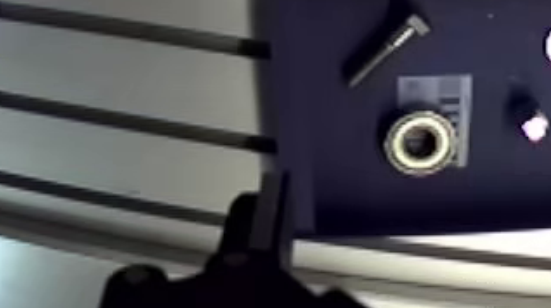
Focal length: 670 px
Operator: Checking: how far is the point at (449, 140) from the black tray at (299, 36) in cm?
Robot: ~8.9 centimeters.
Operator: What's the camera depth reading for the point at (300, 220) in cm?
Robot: ~32.2 centimeters.
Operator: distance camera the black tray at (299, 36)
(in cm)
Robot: ~30.3 centimeters.
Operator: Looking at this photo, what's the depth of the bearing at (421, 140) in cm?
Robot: ~32.2 centimeters.
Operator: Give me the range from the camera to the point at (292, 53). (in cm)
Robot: ~30.4 centimeters.
